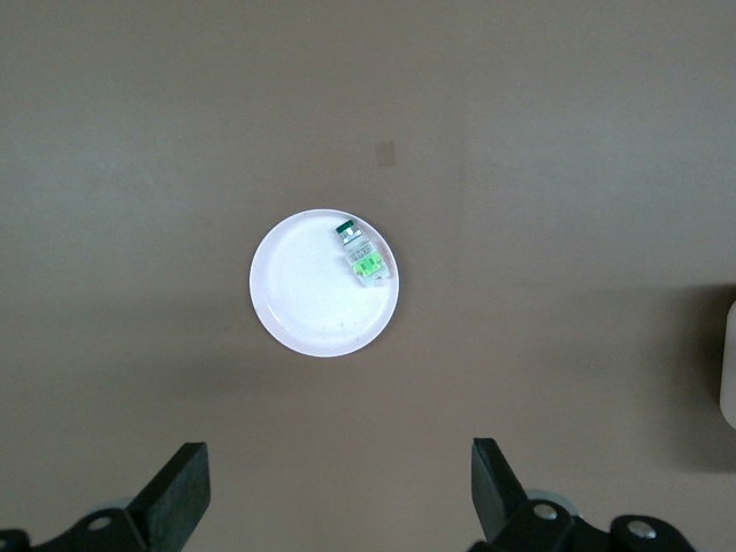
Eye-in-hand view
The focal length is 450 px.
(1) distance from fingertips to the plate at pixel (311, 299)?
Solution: 41.2 centimeters
